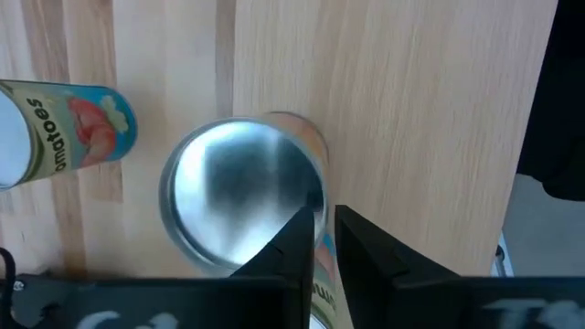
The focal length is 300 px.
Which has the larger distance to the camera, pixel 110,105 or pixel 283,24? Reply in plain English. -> Pixel 110,105 is further away.
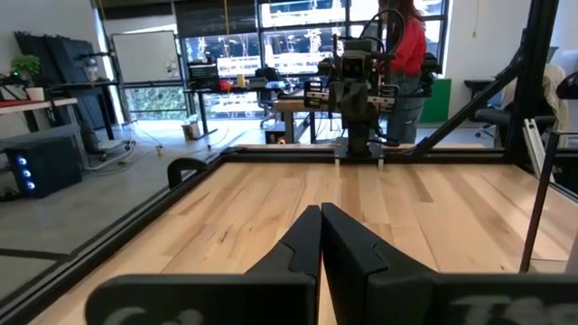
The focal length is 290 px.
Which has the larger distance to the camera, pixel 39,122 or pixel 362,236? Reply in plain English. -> Pixel 39,122 is further away.
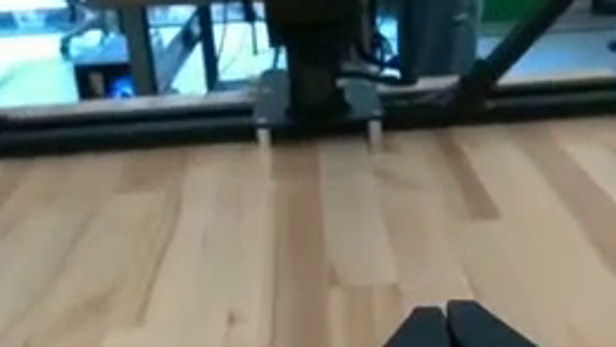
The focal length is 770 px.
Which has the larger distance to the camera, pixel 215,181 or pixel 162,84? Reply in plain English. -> Pixel 162,84 is further away.
